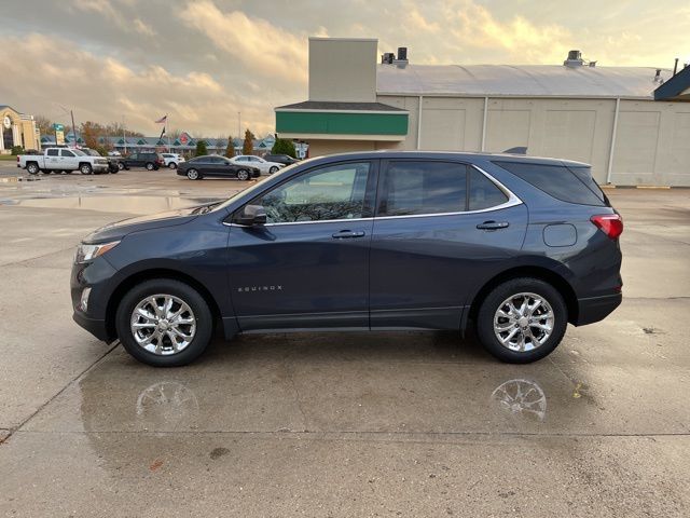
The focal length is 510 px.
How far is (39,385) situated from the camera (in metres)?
3.94

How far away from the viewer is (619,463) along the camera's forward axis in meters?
3.01

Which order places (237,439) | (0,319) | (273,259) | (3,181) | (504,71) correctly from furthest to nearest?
(504,71) → (3,181) → (0,319) → (273,259) → (237,439)

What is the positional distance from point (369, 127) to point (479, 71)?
1215cm

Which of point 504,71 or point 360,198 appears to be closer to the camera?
point 360,198

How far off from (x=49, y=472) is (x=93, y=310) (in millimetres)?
1540

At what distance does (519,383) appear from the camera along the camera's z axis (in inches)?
160

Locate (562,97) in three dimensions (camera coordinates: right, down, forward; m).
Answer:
(12.97, -9.62, 30.38)

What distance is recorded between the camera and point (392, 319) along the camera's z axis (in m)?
4.25

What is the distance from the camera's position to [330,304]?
4191 mm

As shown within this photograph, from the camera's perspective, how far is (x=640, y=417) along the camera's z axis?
3.56 meters

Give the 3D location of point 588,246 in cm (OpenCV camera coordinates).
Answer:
(204, -10, 427)

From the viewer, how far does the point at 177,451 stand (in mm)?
3092

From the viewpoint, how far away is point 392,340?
5031mm

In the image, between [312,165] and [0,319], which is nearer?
[312,165]

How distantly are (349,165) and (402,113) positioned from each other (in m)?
24.7

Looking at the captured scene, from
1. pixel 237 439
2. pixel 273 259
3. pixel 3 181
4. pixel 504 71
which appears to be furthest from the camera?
pixel 504 71

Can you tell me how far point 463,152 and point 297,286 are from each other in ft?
6.09

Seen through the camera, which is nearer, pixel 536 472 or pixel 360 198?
pixel 536 472

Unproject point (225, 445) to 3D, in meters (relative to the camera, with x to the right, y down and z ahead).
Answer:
(-0.74, 1.16, 3.16)

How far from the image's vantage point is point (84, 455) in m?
3.04

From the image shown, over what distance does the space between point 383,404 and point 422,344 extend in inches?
52.3

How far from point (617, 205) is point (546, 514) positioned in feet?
64.7
